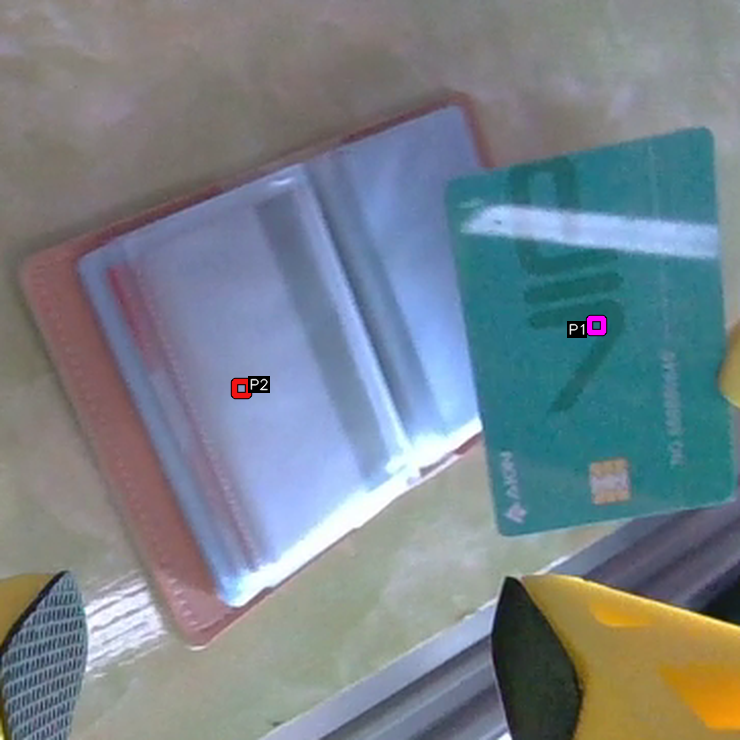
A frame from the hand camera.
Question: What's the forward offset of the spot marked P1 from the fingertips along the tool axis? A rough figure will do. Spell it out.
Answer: Eight centimetres.

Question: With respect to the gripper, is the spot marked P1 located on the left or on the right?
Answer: Right.

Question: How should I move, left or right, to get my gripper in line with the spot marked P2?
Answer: Left.

